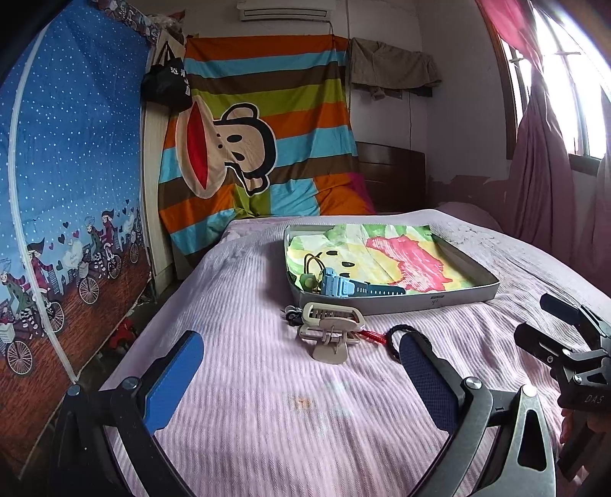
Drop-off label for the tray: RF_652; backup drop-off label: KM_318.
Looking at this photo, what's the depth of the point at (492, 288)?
Around 28.4 cm.
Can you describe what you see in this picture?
I see a bedroom with a bed holding a shallow tray and some small items, a cartoon-patterned cloth hanging behind it, a curtained window on the right, and gripper jaws in the foreground.
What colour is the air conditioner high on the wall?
The air conditioner is white.
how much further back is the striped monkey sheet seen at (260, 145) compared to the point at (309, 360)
Around 117.6 cm.
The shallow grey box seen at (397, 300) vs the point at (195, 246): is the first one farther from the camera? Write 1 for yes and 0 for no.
0
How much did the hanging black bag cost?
I can't tell from the photo.
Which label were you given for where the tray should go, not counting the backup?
The tray should go to RF_652.
